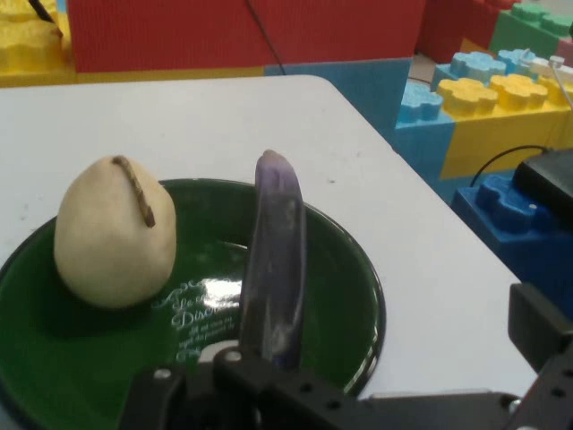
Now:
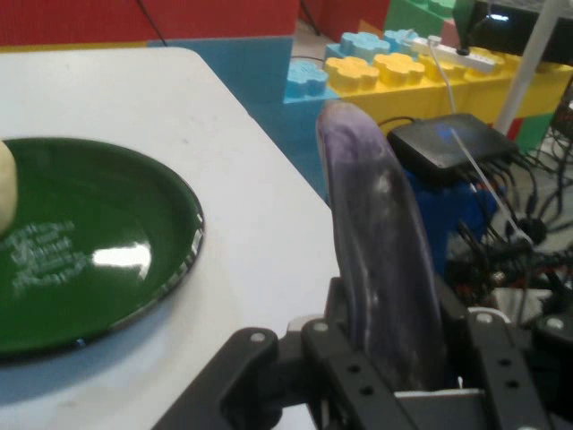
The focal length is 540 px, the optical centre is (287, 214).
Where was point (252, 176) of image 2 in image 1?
[412, 228]
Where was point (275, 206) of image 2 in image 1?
[446, 266]
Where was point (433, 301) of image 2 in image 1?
out of view
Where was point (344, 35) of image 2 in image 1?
[455, 55]
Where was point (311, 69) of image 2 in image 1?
[424, 92]
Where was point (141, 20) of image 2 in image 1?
[260, 44]
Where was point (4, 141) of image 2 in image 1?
[162, 184]
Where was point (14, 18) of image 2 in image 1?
[139, 43]
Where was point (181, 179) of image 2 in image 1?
[349, 236]
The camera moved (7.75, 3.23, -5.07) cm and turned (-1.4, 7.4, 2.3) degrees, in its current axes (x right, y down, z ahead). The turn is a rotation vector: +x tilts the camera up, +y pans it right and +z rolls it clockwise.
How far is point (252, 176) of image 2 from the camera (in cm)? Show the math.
In image 1: (412, 228)
Lens distortion: small
Without the rotation = (412, 228) rotated by (1.4, -7.4, -2.3) degrees = (340, 211)
Disparity in x = 340 - 252 = 88 px
Pixels from centre = 340 - 287 = 53 px
Depth = (focal length × move right - pixels from centre × move ahead) / disparity = (540 × 7.75 - 53 × (-5.07)) / 88 = (4185 - (-268.71)) / 88 = 4453.71 / 88 = 50.6 cm
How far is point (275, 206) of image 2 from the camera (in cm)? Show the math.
In image 1: (446, 266)
Lens distortion: small
Without the rotation = (446, 266) rotated by (1.4, -7.4, -2.3) degrees = (374, 247)
Disparity in x = 374 - 275 = 99 px
Pixels from centre = 374 - 287 = 87 px
Depth = (focal length × move right - pixels from centre × move ahead) / disparity = (540 × 7.75 - 87 × (-5.07)) / 99 = (4185 - (-441.09)) / 99 = 4626.09 / 99 = 46.7 cm
